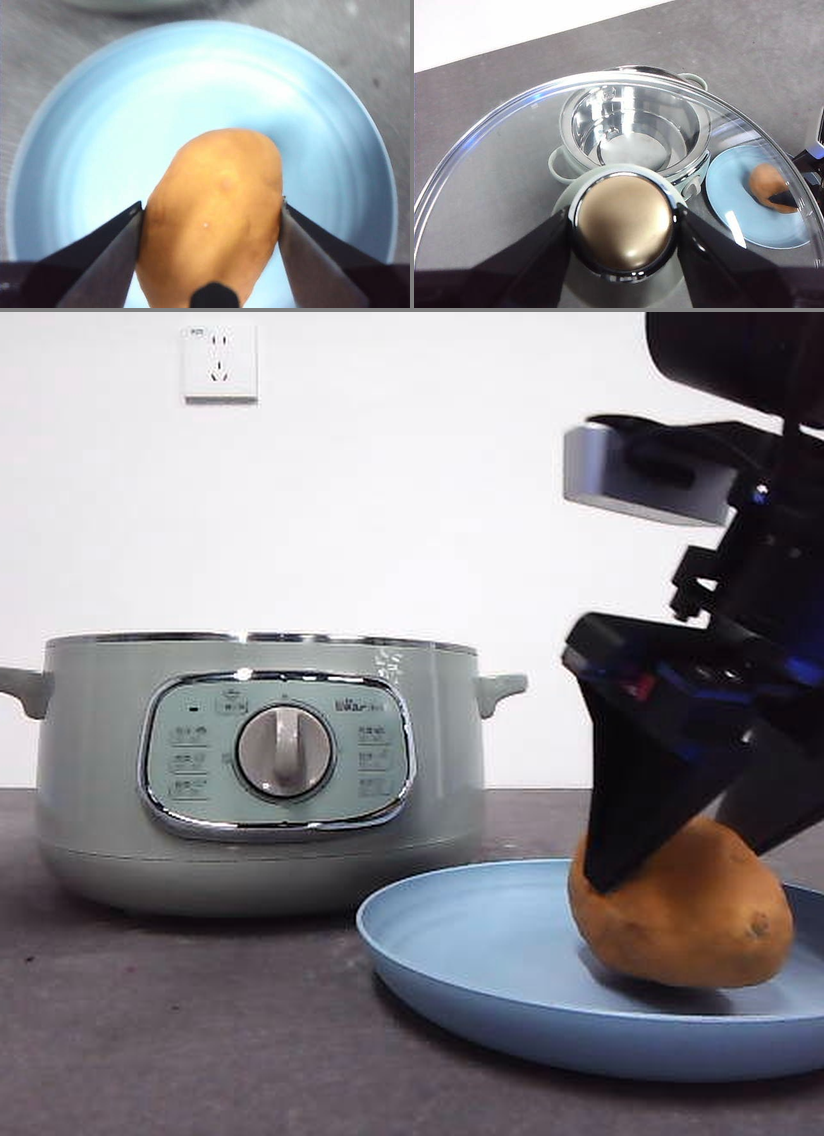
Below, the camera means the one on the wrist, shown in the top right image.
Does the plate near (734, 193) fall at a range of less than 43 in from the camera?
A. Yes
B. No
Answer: A.
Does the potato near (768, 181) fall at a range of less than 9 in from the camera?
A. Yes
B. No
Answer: B.
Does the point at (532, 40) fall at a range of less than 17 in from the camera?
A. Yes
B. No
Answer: B.
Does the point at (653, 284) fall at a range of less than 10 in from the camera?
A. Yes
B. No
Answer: A.
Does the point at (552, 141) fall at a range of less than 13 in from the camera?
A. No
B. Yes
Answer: A.
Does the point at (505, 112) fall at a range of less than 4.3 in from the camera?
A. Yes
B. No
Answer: B.
